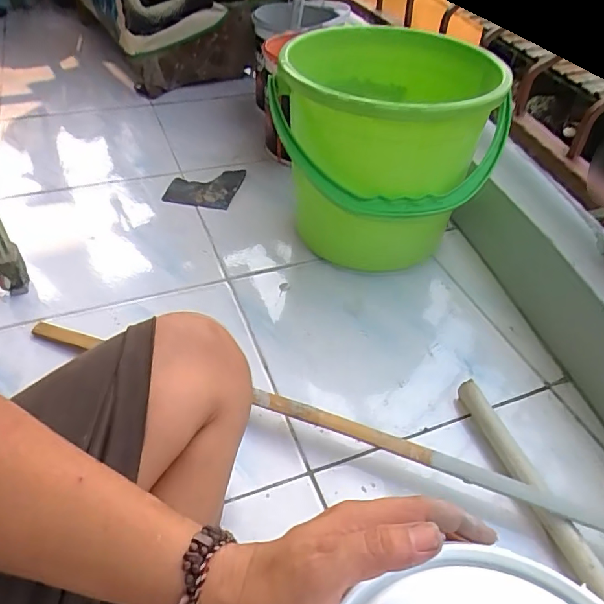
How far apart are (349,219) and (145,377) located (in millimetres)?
379

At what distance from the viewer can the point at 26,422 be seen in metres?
0.274

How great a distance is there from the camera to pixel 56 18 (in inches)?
66.20

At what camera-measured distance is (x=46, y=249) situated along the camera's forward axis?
30.74 inches

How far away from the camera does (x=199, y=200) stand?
0.819m

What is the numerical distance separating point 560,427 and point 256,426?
1.136 feet

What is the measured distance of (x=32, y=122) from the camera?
1.700 metres

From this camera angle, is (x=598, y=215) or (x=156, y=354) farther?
(x=598, y=215)

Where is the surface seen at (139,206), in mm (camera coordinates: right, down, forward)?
(-264, -155, 803)

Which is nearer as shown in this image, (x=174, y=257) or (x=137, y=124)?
(x=174, y=257)

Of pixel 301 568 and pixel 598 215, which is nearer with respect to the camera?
pixel 301 568

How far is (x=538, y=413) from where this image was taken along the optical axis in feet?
1.878

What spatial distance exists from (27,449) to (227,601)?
0.127 metres

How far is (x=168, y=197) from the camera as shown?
2.732ft

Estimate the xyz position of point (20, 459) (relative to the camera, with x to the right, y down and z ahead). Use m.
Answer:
(-0.142, 0.079, 0.250)

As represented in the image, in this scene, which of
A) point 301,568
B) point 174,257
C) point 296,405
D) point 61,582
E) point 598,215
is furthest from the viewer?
point 174,257

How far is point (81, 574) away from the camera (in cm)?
25.0

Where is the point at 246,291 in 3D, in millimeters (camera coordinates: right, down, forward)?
(-77, -14, 689)

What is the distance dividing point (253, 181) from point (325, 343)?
380 millimetres

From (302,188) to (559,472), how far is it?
0.460 meters

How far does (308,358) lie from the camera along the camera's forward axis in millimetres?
650

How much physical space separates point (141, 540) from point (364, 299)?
0.477 metres

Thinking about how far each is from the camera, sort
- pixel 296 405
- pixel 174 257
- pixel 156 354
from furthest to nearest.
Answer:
pixel 174 257 > pixel 296 405 > pixel 156 354
